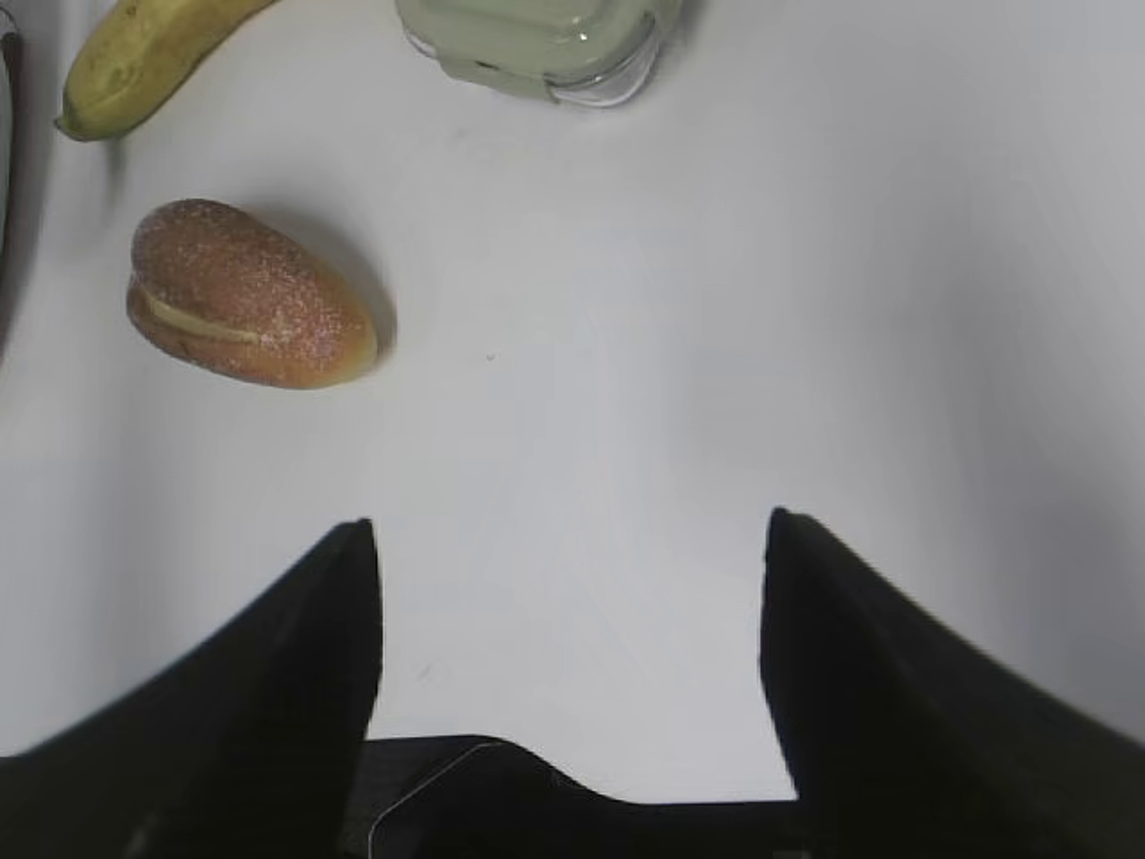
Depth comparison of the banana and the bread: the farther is the banana.
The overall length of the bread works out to 96 mm.
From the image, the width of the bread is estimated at 56 mm.
